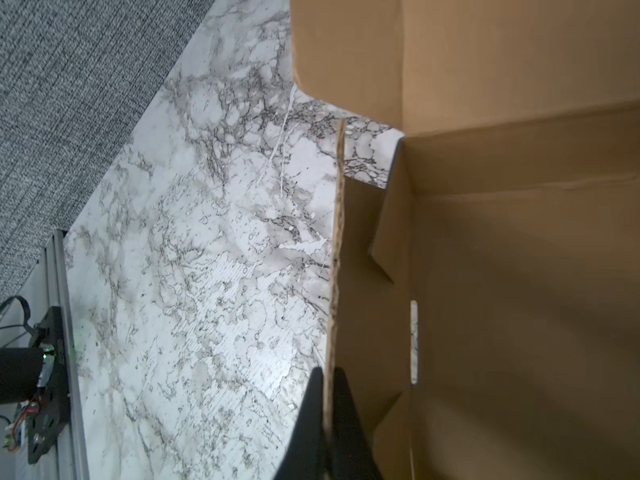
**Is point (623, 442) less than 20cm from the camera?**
yes

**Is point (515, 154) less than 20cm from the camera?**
yes

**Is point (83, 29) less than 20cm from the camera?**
no

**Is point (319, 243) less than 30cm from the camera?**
yes

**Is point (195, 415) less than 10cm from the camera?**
no

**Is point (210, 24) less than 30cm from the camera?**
no

